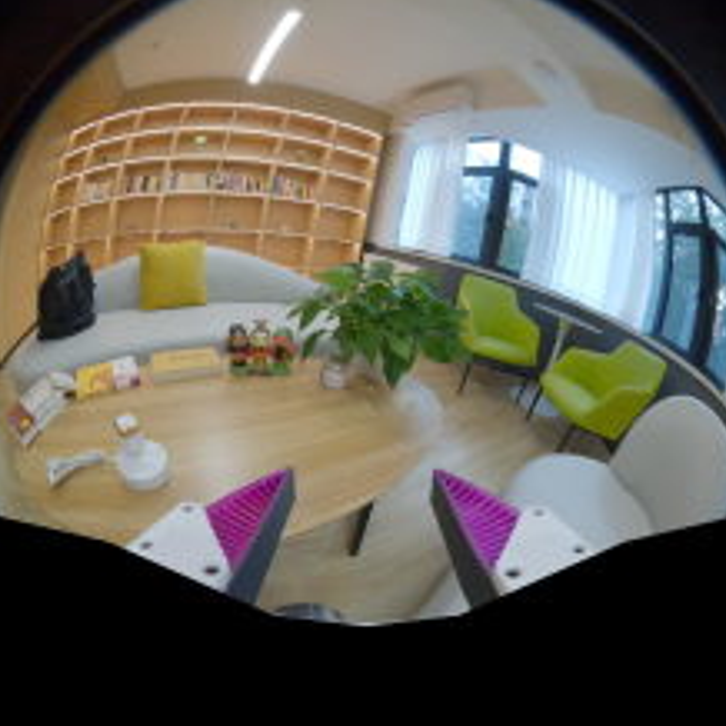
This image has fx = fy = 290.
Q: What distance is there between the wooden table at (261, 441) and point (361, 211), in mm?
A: 3194 millimetres.
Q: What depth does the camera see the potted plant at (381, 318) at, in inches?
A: 26.7 inches.
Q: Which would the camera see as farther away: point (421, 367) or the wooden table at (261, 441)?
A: Point (421, 367).
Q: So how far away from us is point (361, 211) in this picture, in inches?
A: 120.9 inches.
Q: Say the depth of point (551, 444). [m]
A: 1.560 metres.
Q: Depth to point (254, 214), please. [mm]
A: 2608 millimetres.
